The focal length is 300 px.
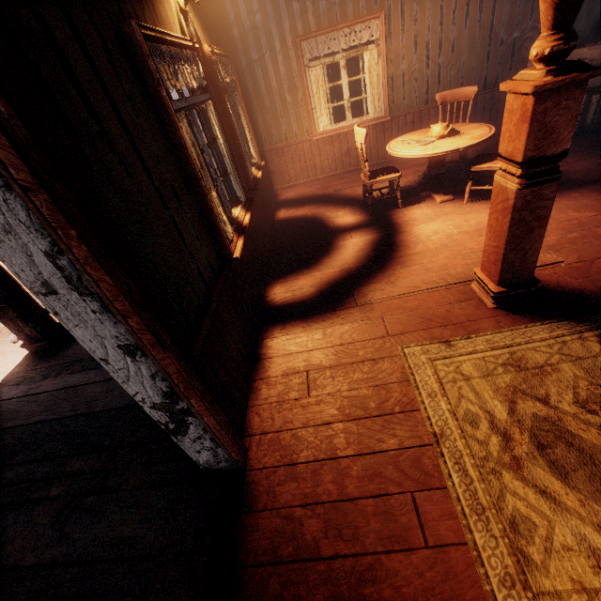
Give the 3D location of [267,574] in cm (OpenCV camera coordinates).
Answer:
(-18, 145, 159)

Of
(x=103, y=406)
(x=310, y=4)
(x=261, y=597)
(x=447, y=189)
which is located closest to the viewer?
(x=261, y=597)

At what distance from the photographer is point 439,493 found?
5.54 ft

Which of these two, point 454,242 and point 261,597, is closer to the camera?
point 261,597

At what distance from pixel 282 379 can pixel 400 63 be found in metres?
6.30

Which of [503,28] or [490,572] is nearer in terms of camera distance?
[490,572]

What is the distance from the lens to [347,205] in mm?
5211

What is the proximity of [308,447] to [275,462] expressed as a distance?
0.79 ft

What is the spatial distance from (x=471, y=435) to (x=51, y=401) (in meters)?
3.75

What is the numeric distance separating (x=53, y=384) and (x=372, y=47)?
7108 mm

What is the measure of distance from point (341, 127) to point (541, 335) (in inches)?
218

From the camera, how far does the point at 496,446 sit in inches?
70.1

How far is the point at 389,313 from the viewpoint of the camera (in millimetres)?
2904

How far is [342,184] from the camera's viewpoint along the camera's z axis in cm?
604

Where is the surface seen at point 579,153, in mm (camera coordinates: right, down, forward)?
(4351, -2289, 4680)

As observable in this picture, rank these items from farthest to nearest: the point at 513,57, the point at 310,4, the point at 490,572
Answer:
the point at 513,57 → the point at 310,4 → the point at 490,572

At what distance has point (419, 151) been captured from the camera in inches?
156

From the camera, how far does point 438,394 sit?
6.95ft

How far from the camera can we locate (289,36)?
5348mm

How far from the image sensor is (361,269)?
358cm

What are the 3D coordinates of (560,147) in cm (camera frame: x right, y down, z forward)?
(164, -96, 190)

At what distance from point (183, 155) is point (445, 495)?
2759 millimetres
